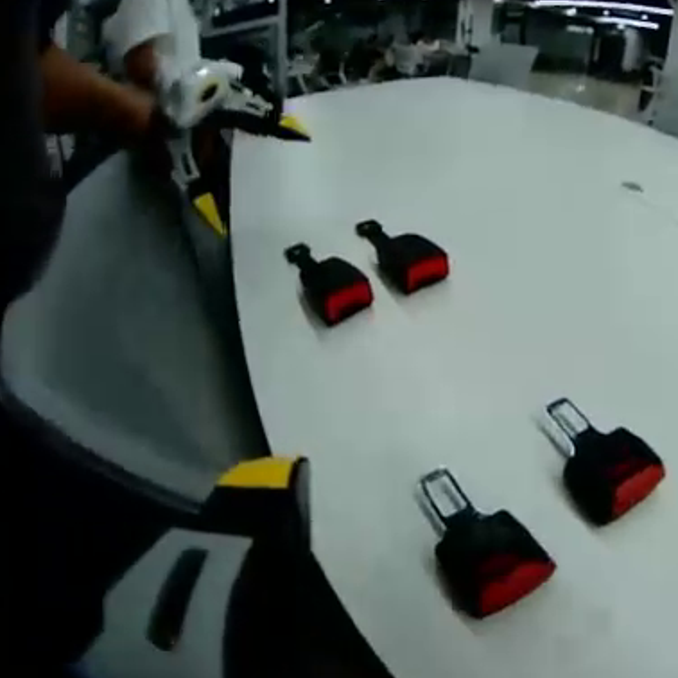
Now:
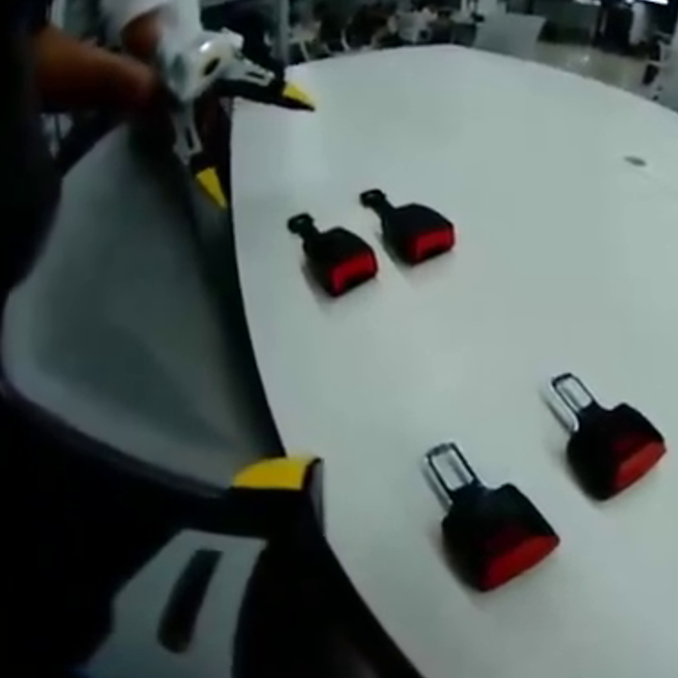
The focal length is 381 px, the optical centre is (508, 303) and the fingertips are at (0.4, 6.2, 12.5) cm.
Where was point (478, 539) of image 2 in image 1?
[472, 566]
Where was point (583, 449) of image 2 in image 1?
[580, 474]
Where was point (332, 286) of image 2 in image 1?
[328, 315]
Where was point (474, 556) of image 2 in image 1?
[469, 583]
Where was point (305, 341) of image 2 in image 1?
[302, 369]
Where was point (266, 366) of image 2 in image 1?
[262, 394]
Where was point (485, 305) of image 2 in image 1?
[479, 333]
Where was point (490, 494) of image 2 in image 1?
[484, 520]
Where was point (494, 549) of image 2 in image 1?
[488, 576]
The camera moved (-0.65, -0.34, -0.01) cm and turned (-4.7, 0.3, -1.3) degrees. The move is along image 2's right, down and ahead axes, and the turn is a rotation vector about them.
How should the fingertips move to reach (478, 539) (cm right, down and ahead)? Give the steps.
In image 1: (472, 566)
Lens distortion: too large to triangulate
Depth ≈ 16.2 cm
Right of the camera ≈ -1.5 cm
Down from the camera ≈ 11.7 cm
From the fingertips = (right, down, depth) - fingertips = (-1.5, 11.7, 16.2) - (0.4, 6.2, 12.5) = (-1.9, 5.5, 3.7) cm
Between the fingers? no
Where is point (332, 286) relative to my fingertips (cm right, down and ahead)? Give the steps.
In image 1: (328, 315)
Lens distortion: too large to triangulate
Depth ≈ 29.1 cm
Right of the camera ≈ -14.5 cm
Down from the camera ≈ -1.4 cm
From the fingertips = (right, down, depth) - fingertips = (-14.5, -1.4, 29.1) - (0.4, 6.2, 12.5) = (-14.9, -7.6, 16.6) cm
Between the fingers? no
